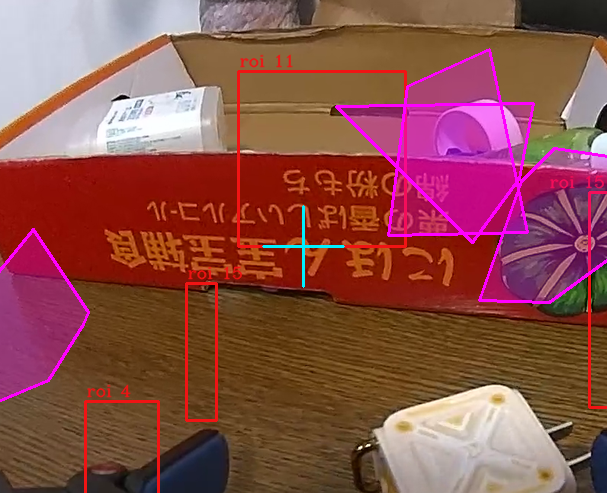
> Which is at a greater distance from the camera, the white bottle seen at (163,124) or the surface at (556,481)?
white bottle seen at (163,124)
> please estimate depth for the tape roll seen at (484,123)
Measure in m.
0.285
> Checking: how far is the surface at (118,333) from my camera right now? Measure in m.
0.240
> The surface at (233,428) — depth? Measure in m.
0.190
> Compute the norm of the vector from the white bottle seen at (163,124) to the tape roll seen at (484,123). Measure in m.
0.166
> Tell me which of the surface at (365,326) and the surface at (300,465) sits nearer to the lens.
surface at (300,465)
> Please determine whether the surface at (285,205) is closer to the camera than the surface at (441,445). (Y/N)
N.
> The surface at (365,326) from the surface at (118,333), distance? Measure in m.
0.108
